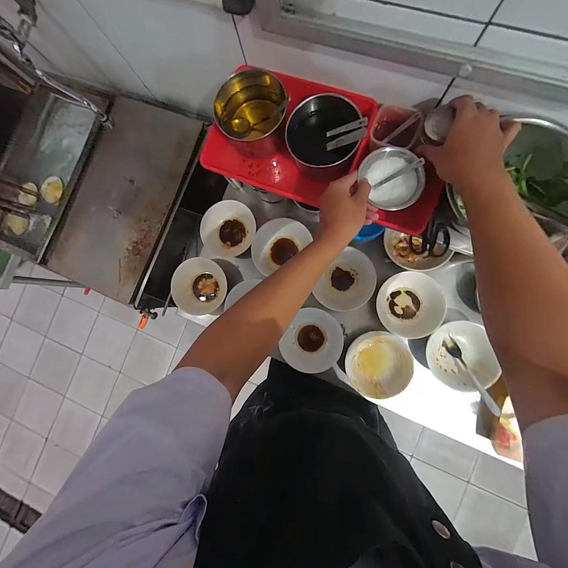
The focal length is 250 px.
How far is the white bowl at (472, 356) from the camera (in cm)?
59.4
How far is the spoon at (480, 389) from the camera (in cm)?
57.8
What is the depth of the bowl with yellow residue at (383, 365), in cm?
61.6
